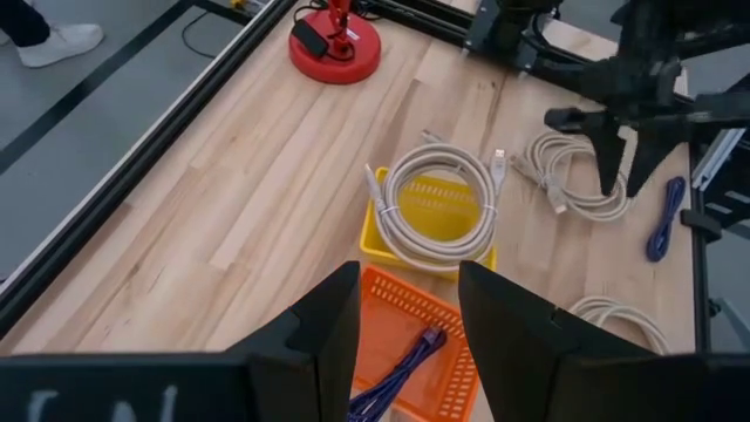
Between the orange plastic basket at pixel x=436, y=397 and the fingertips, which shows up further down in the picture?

the orange plastic basket at pixel x=436, y=397

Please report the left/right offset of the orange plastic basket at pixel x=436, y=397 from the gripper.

right: 5.1 cm

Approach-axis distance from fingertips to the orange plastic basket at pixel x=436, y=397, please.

about 21.4 cm

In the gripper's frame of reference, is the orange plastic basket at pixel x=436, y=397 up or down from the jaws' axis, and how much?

down: 26.3 cm

